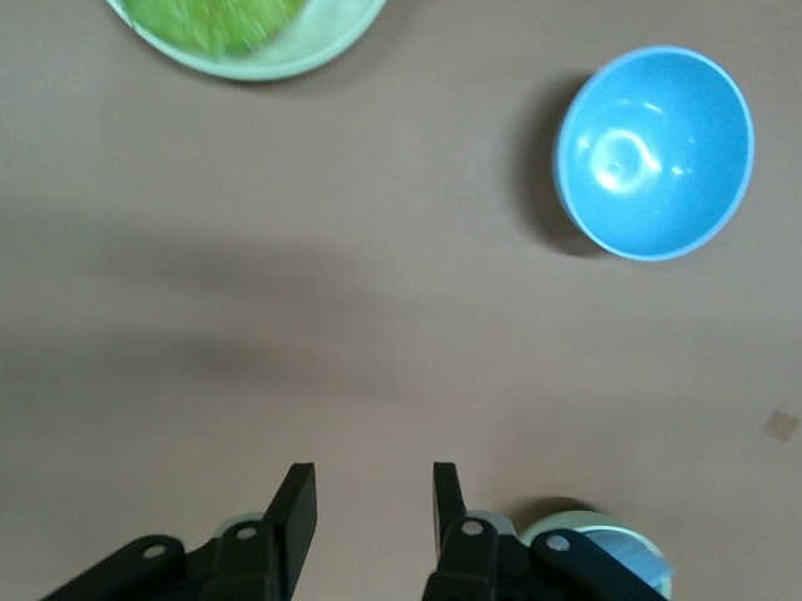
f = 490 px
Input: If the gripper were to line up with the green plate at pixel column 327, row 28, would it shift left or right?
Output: That's left.
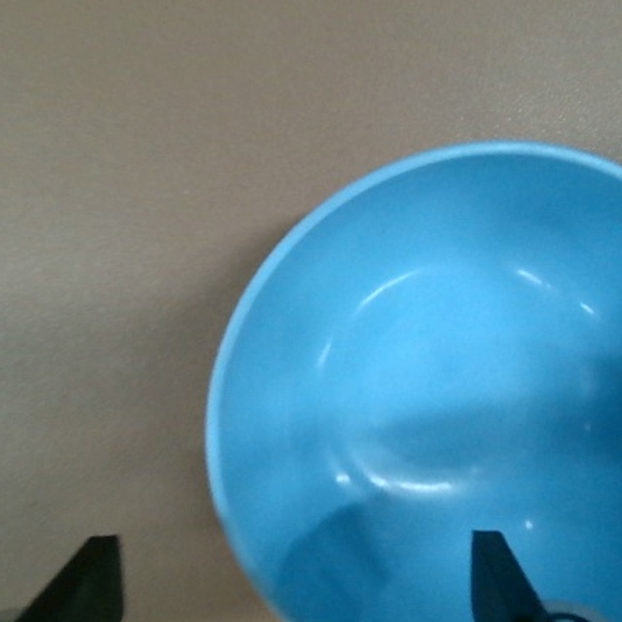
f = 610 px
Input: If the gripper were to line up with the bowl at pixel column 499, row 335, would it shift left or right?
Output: That's right.
